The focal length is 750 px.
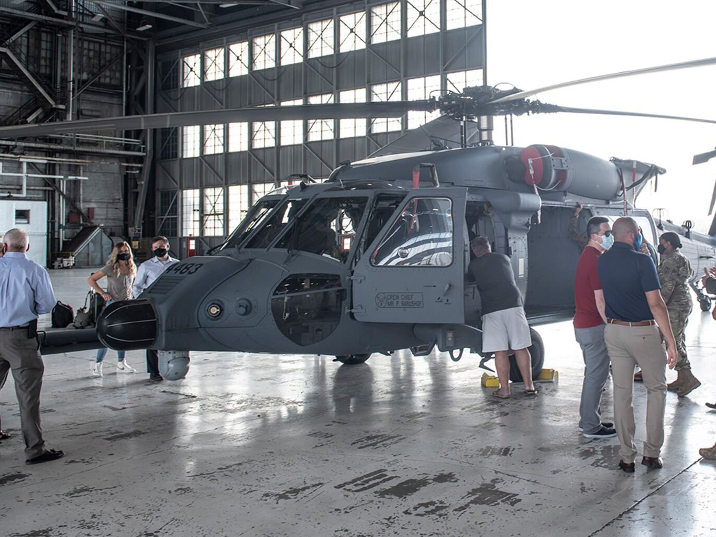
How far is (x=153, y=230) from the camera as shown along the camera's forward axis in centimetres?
3641

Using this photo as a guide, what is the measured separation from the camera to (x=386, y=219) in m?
7.16

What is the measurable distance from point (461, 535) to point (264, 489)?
1412mm

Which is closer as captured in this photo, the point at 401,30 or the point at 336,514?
the point at 336,514

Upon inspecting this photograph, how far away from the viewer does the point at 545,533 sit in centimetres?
396

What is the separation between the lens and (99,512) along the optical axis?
4.42 m

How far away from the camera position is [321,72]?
100 feet

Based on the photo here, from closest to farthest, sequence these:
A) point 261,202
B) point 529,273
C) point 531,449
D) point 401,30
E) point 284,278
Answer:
1. point 531,449
2. point 284,278
3. point 261,202
4. point 529,273
5. point 401,30

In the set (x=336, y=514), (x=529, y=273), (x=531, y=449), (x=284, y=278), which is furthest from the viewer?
(x=529, y=273)

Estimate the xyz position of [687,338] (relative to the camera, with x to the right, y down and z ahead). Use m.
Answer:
(5.22, 1.10, 11.71)

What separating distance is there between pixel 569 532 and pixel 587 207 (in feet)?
19.3

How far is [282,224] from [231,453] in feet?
7.93

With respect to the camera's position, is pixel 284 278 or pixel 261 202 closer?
pixel 284 278

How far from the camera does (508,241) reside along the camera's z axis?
8.05 m

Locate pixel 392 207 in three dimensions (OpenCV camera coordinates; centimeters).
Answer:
(33, -58, 717)

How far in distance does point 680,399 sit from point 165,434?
486 centimetres

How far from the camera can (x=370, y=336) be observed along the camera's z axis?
276 inches

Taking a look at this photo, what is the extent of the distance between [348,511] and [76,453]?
244cm

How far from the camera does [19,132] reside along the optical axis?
635 centimetres

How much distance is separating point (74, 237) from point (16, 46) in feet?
28.3

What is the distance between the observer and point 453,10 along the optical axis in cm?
2713

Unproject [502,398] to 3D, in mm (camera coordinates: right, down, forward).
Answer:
(1417, 1277, 7331)

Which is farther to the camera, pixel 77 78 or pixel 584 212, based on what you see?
pixel 77 78
